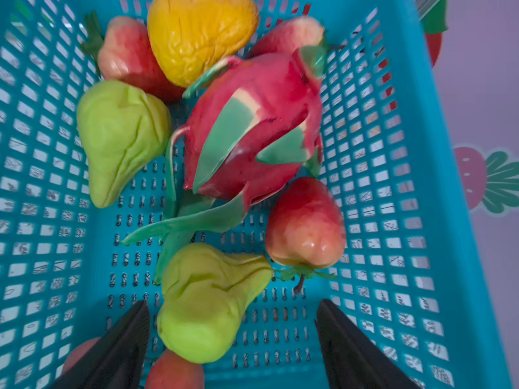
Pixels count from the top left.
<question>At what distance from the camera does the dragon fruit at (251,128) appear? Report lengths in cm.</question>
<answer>11.8 cm</answer>
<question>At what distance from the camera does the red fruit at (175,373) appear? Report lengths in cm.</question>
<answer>14.0 cm</answer>
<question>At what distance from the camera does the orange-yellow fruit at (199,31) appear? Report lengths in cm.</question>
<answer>15.6 cm</answer>
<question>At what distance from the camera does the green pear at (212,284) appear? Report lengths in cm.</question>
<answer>13.5 cm</answer>
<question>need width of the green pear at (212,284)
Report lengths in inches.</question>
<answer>2.2 in</answer>
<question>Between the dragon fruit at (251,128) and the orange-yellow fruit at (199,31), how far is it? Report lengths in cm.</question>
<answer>9.1 cm</answer>
